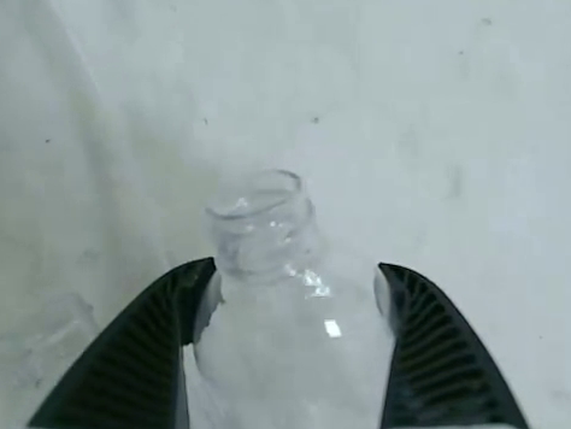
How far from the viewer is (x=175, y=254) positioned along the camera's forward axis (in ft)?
0.51

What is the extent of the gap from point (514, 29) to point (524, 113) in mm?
26

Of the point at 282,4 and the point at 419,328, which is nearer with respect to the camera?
the point at 419,328

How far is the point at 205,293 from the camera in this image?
0.423 feet

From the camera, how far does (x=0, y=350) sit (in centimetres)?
15.2

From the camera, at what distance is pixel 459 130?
0.548ft

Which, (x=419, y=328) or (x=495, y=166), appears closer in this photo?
(x=419, y=328)

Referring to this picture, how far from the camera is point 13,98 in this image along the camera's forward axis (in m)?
0.15

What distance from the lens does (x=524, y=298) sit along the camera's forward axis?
175 millimetres

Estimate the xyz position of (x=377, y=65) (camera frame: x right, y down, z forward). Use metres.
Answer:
(0.027, -0.044, 0.161)

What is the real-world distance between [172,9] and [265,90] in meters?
0.03

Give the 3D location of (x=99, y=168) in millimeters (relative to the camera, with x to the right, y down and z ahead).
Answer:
(-51, -13, 150)

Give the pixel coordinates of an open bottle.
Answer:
(272, 350)

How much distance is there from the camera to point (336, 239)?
163mm

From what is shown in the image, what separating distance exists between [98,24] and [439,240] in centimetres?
11.6

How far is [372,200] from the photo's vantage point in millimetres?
164

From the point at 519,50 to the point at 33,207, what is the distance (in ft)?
0.49
